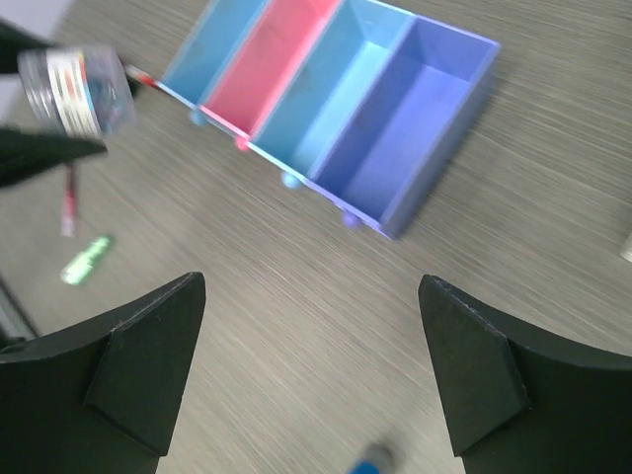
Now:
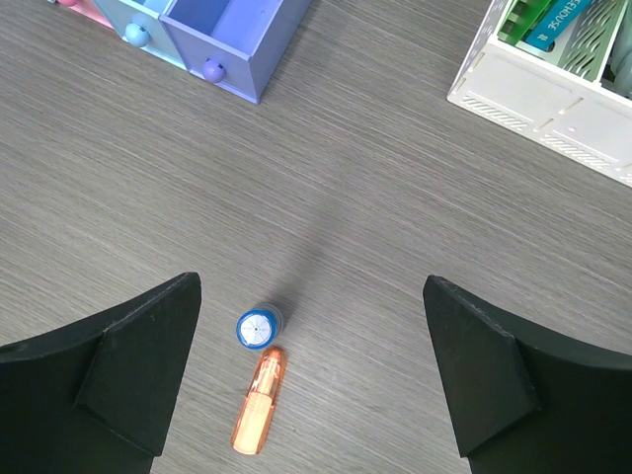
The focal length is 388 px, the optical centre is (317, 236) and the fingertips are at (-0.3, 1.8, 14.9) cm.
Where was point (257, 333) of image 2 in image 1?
out of view
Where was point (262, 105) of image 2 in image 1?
[399, 242]
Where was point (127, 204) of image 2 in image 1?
[271, 321]
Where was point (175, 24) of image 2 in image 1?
[317, 188]
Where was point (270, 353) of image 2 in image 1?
out of view
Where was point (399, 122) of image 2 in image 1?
[554, 279]
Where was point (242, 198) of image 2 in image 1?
[368, 335]
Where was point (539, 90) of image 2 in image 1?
out of view
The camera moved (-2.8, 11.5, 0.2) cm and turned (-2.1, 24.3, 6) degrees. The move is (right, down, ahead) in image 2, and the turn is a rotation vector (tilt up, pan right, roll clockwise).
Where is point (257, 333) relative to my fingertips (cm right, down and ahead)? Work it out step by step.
Same point in image 1: out of view, so can't triangulate
Depth by eye ~ 27.1 cm
Right of the camera = (x - centre x) * depth / focal length = (257 - 317) * 27.1 / 388 = -4.2 cm
Down from the camera = (y - centre y) * depth / focal length = (333 - 236) * 27.1 / 388 = 6.8 cm
From the fingertips = (right, down, depth) - fingertips = (-4.2, 6.8, 27.1) - (-0.3, 1.8, 14.9) = (-3.9, 5.0, 12.2) cm
If I closed now, would that point be between the fingertips? no
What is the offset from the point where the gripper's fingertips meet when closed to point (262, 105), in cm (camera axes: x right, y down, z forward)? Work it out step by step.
Same point in image 1: (399, 242)
Lens distortion: small
With the camera's turn undone = (399, 242) rotated by (2.1, -24.3, -6) degrees = (232, 228)
Parallax in y = 228 - 105 = 123 px
Pixels from centre = 228 - 236 = -8 px
Depth = (focal length * move down - pixels from centre * move ahead) / parallax = (388 * 11.5 - (-8) * 0.2) / 123 = (4462 - (-1.6)) / 123 = 4463.6 / 123 = 36.3 cm
Right of the camera ~ -5.2 cm
Down from the camera ~ -12.4 cm
From the fingertips = (right, down, depth) - fingertips = (-5.2, -12.4, 36.3) - (-0.3, 1.8, 14.9) = (-4.9, -14.2, 21.4) cm
If I closed now, would that point be between the fingertips? no
